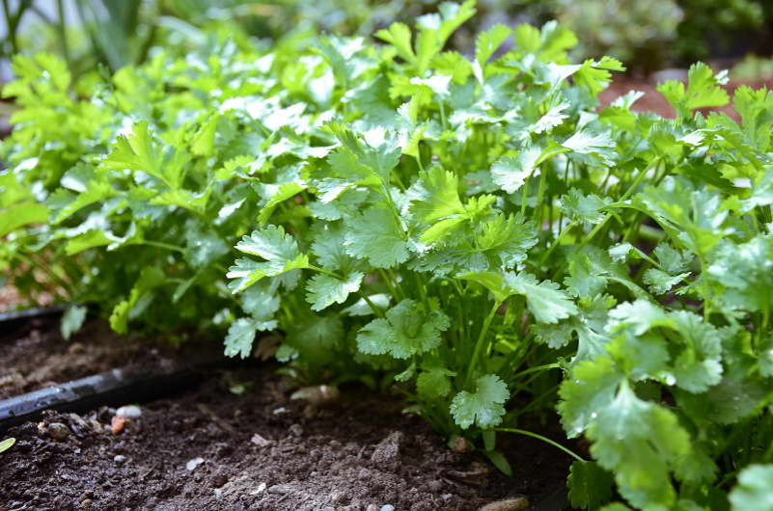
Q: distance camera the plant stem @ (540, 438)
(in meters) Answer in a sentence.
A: From where the picture was taken, the plant stem @ (540, 438) is about 0.490 metres away.
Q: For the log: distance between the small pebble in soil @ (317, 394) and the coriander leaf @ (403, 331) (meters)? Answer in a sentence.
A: The small pebble in soil @ (317, 394) and the coriander leaf @ (403, 331) sit about 0.128 metres from each other.
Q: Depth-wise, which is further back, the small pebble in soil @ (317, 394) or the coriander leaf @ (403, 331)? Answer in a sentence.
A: Comparing how far the small pebble in soil @ (317, 394) and the coriander leaf @ (403, 331) are from the camera, the farther is the small pebble in soil.
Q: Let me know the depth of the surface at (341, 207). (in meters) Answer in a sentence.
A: The camera sees the surface at (341, 207) at a depth of 0.519 metres.
